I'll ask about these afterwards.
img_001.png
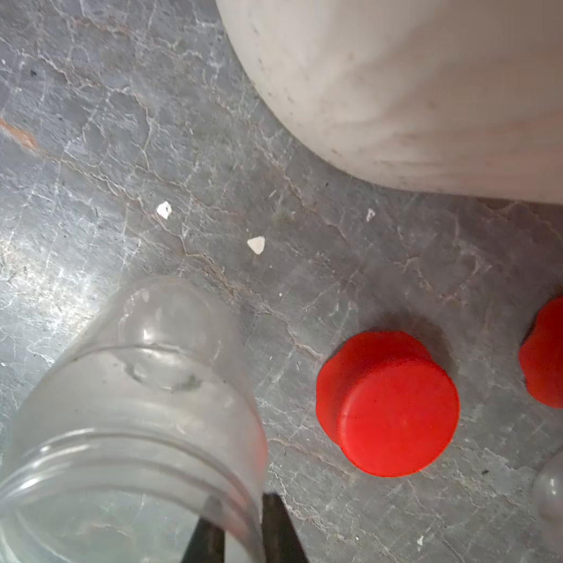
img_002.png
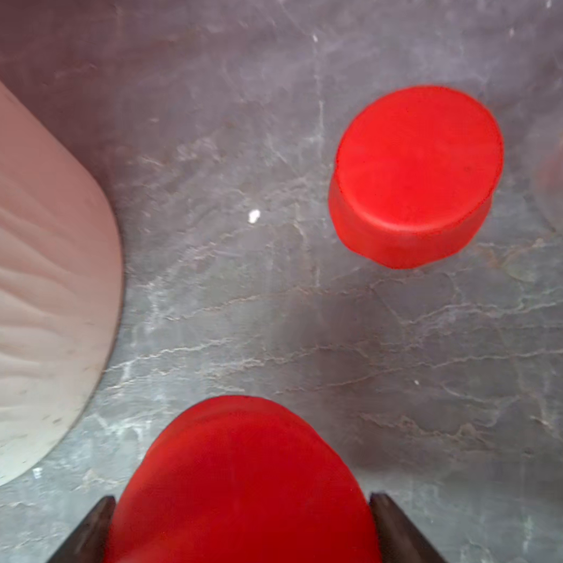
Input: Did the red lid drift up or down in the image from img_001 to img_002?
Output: up
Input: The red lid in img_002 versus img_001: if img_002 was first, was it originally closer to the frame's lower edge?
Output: no
